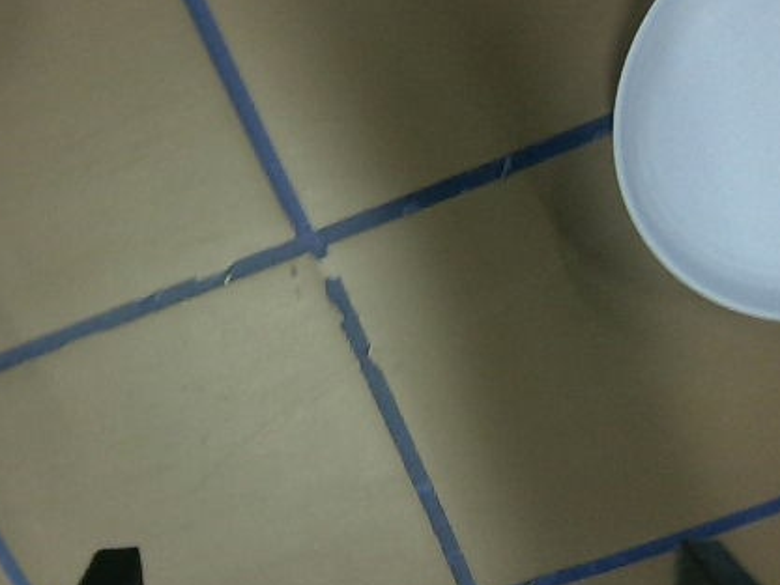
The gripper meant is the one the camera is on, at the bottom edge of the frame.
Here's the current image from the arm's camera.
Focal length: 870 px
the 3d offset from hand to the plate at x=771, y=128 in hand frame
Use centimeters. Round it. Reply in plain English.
For the jaws to reach the plate at x=771, y=128, they need to travel 21 centimeters to the right, 9 centimeters up and 30 centimeters forward.
